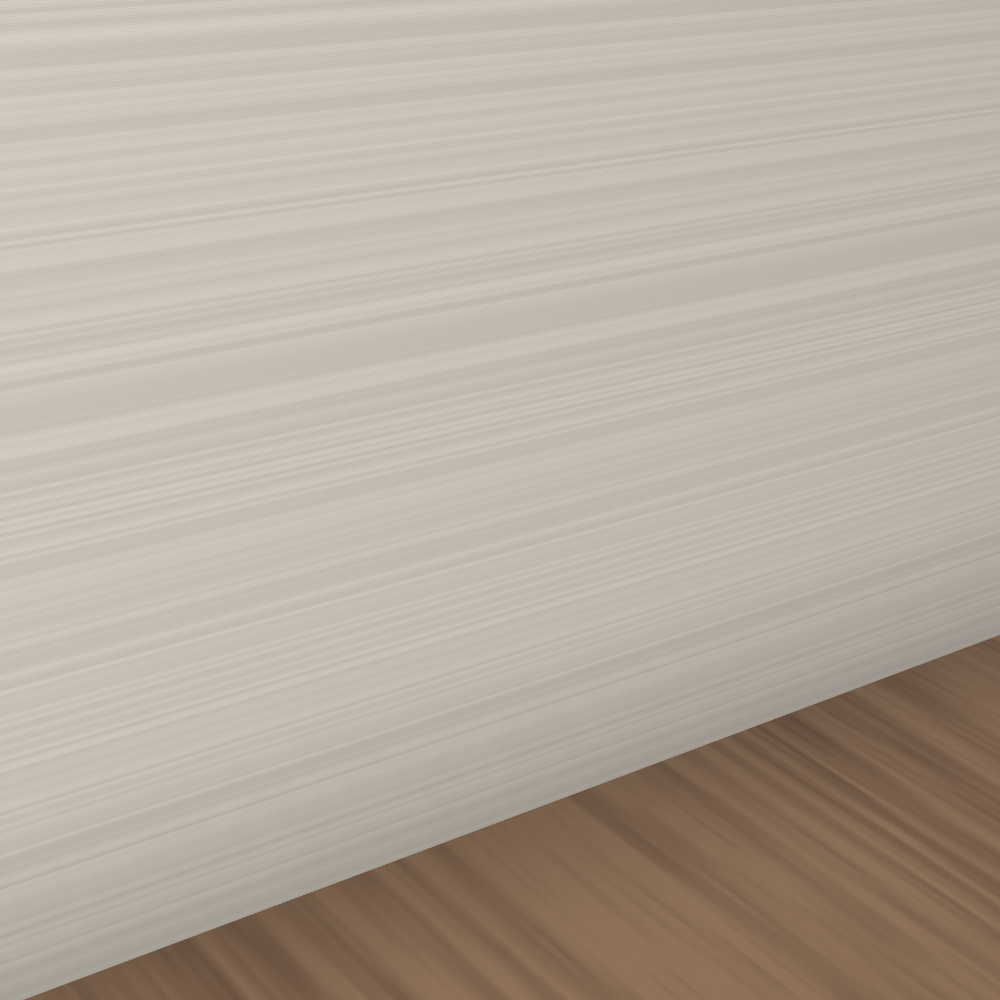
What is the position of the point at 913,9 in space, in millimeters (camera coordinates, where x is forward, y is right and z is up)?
(332, 68, 81)

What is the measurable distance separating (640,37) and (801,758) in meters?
0.132

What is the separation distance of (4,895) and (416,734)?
2.72 inches

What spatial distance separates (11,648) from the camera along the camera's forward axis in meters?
0.262

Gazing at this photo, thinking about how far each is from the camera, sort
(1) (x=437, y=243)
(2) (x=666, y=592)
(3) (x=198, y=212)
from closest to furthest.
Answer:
1. (3) (x=198, y=212)
2. (1) (x=437, y=243)
3. (2) (x=666, y=592)

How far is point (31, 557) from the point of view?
260mm

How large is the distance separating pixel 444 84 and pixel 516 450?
0.193 feet

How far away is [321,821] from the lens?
1.004ft

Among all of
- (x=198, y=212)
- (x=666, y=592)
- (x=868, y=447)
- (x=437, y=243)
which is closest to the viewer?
(x=198, y=212)

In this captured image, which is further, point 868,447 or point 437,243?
point 868,447

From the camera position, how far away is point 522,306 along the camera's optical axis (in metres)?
0.299

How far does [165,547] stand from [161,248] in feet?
0.136

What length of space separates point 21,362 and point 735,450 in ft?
0.436

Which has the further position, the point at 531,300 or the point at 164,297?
the point at 531,300

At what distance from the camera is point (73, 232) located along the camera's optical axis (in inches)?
9.81

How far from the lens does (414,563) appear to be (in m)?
0.302

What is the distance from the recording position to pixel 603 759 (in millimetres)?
342

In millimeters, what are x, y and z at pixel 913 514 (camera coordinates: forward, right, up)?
(375, 77, -3)

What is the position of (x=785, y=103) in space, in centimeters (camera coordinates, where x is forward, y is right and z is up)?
(32.0, 4.5, 6.3)

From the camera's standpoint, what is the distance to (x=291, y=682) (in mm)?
294

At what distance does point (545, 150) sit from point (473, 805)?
10.6 cm

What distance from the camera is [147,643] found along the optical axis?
27.6 centimetres
